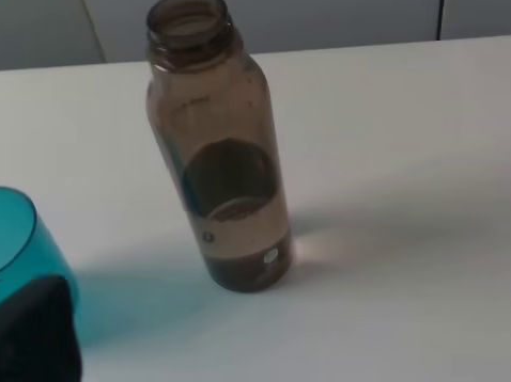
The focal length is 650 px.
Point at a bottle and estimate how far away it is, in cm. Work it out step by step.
Position in the image: (208, 104)
Edge pixels: (160, 150), (273, 133)
Span in the image = sqrt((273 - 160)**2 + (150 - 133)**2) = 114 px
True span ~ 6.1 cm
Depth = focal length * true span / span in the image = 650 * 6.1 / 114 = 34.8 cm
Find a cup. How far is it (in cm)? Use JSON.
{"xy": [6, 224], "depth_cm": 41.4}
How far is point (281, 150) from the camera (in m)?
0.535
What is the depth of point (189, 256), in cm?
46.8
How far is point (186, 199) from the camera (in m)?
0.371
